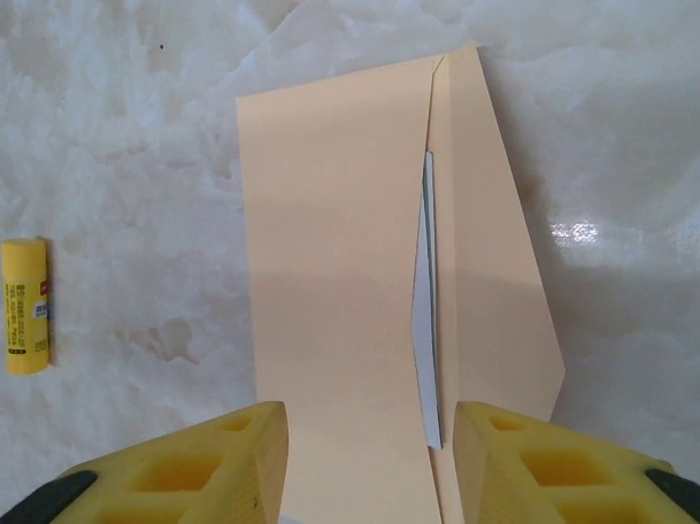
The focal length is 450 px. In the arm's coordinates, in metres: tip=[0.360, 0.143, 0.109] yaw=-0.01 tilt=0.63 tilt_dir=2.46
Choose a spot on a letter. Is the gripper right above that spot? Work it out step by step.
Letter: pixel (425, 318)
Going straight down, the gripper lands at: (492, 325)
Gap right in the image ~ -0.027 m
Gap up in the image ~ 0.000 m
Image right, in the arm's axes = (cos(yaw), sin(yaw)) = (cos(-0.01), sin(-0.01)) = (1.000, -0.010)
Image up, in the arm's axes = (-sin(yaw), cos(yaw)) = (0.010, 1.000)
Move = gap right * image right + gap up * image up = -0.027 * (1.000, -0.010) + 0.000 * (0.010, 1.000) = (-0.027, 0.000) m
Goal = tip + move = (0.360, 0.143) + (-0.027, 0.000) = (0.333, 0.143) m
Distance to move = sqrt((-0.027)**2 + 0.000**2) = 0.027 m
Lined up (within 0.02 m)? 0.027 >= 0.02, so no
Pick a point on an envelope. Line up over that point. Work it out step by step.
Envelope: pixel (335, 261)
Going straight down, the gripper lands at: (492, 325)
Gap right in the image ~ -0.072 m
Gap up in the image ~ 0.022 m
Image right, in the arm's axes = (cos(yaw), sin(yaw)) = (cos(-0.01), sin(-0.01)) = (1.000, -0.010)
Image up, in the arm's axes = (-sin(yaw), cos(yaw)) = (0.010, 1.000)
Move = gap right * image right + gap up * image up = -0.072 * (1.000, -0.010) + 0.022 * (0.010, 1.000) = (-0.072, 0.023) m
Goal = tip + move = (0.360, 0.143) + (-0.072, 0.023) = (0.288, 0.166) m
Distance to move = sqrt((-0.072)**2 + 0.023**2) = 0.076 m
Lined up already (within 0.02 m)? 0.076 >= 0.02, so no
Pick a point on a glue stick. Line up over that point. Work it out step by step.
Glue stick: pixel (25, 306)
Going straight down, the gripper lands at: (492, 325)
Gap right in the image ~ -0.321 m
Gap up in the image ~ -0.018 m, ignoring height (the point only appears above the landing spot because of the viewpoint)
Image right, in the arm's axes = (cos(yaw), sin(yaw)) = (cos(-0.01), sin(-0.01)) = (1.000, -0.010)
Image up, in the arm's axes = (-sin(yaw), cos(yaw)) = (0.010, 1.000)
Move = gap right * image right + gap up * image up = -0.321 * (1.000, -0.010) + (-0.018) * (0.010, 1.000) = (-0.321, -0.015) m
Goal = tip + move = (0.360, 0.143) + (-0.321, -0.015) = (0.039, 0.128) m
Distance to move = sqrt((-0.321)**2 + (-0.015)**2) = 0.321 m
Lined up already (within 0.02 m)? 0.321 >= 0.02, so no
